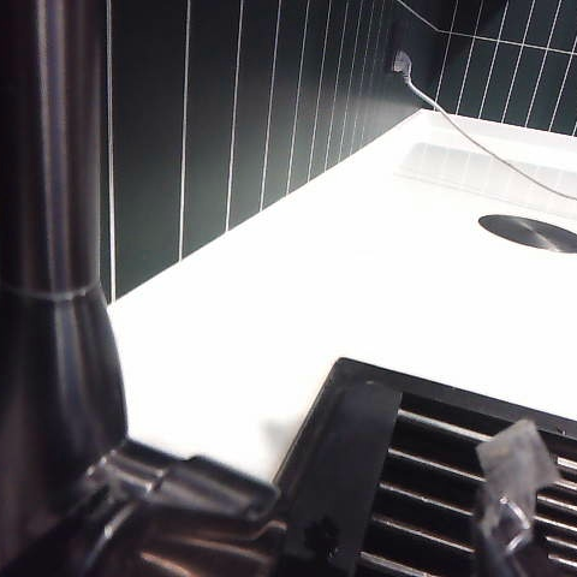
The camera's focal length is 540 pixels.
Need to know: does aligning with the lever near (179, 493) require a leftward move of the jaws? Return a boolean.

true

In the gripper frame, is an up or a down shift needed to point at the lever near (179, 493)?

down

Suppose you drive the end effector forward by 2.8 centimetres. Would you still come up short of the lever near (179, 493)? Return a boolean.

true

